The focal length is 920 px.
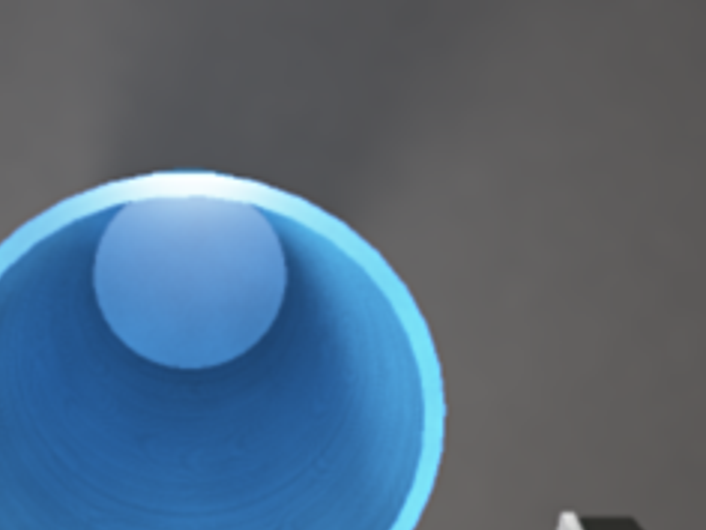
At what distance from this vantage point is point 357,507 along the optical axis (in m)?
0.164

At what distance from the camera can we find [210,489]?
19.3cm

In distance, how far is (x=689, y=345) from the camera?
0.277 m

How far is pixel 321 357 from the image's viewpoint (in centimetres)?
20.7

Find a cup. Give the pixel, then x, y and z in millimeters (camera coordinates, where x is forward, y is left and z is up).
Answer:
(183, 414), at (224, 42, -37)

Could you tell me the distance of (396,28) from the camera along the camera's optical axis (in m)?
0.243

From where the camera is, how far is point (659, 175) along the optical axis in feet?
0.865
